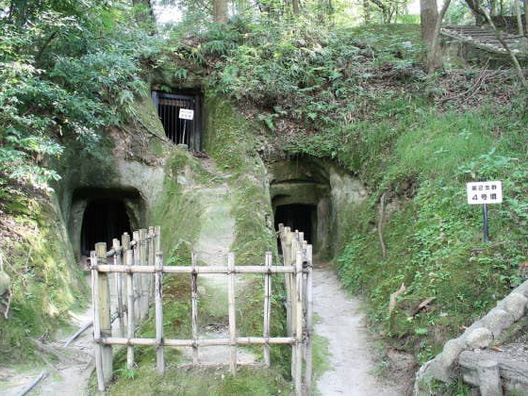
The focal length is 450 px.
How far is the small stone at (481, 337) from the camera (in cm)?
481.2
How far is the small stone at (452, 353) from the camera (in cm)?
487.1
